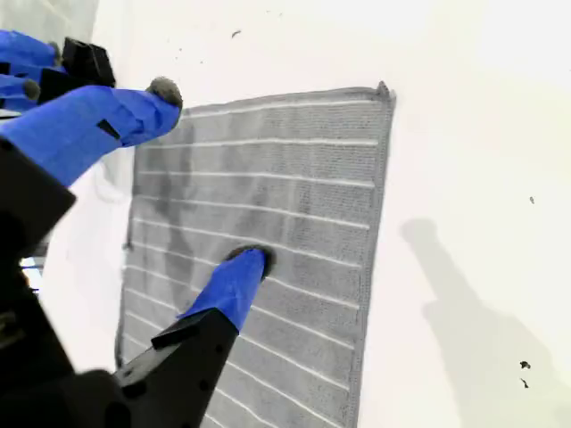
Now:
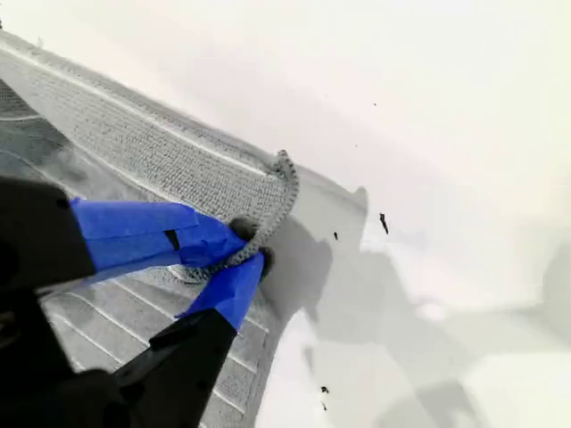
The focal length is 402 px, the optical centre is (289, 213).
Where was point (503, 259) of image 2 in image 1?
out of view
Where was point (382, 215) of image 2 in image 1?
out of view
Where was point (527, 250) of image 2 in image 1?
out of view
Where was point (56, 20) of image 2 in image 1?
[267, 79]
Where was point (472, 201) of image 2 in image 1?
out of view
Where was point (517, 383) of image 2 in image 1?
out of view
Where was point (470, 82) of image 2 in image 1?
out of view
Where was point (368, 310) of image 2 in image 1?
out of view
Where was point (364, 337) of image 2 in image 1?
out of view
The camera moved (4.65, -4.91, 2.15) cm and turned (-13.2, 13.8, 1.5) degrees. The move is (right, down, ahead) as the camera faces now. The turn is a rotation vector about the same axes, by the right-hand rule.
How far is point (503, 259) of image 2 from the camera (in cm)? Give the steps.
In image 1: out of view, so can't triangulate
Estimated depth ≈ 14.3 cm
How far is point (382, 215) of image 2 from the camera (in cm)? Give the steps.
In image 1: out of view, so can't triangulate
Estimated depth ≈ 16.0 cm
